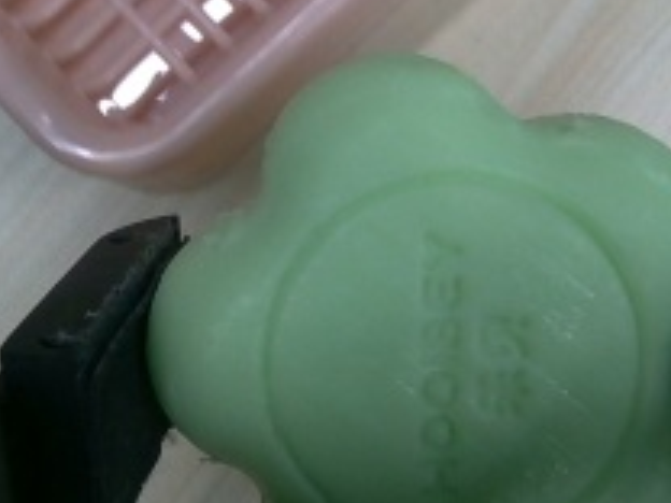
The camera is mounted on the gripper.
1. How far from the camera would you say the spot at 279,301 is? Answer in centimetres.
Depth: 7 centimetres.
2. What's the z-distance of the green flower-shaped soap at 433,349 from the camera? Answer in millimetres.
Maybe 69 millimetres.
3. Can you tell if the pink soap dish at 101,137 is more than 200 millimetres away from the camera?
nope
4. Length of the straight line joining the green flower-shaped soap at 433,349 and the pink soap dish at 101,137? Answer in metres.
Somewhere around 0.08 metres.
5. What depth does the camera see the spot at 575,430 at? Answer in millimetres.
Somewhere near 72 millimetres.
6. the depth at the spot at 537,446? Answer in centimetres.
The camera is 7 centimetres from the spot at 537,446.
